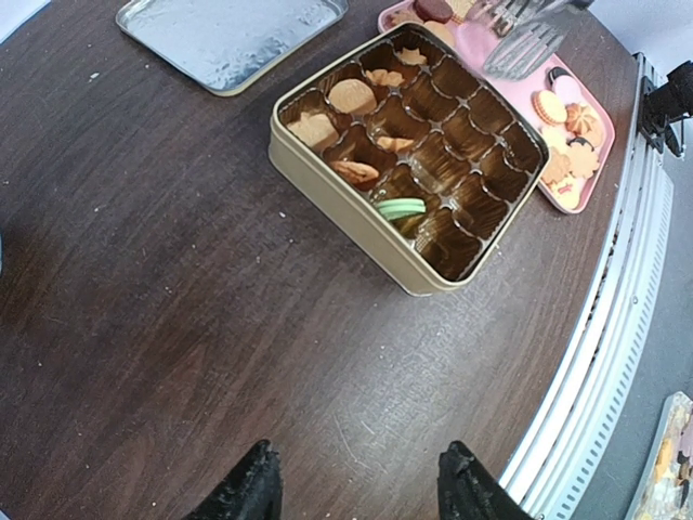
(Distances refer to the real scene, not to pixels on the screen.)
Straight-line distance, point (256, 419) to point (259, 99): 0.260 m.
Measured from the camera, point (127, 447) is 0.211 m away.
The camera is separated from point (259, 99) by 0.285 m.
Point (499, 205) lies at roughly 0.264 m from the camera.
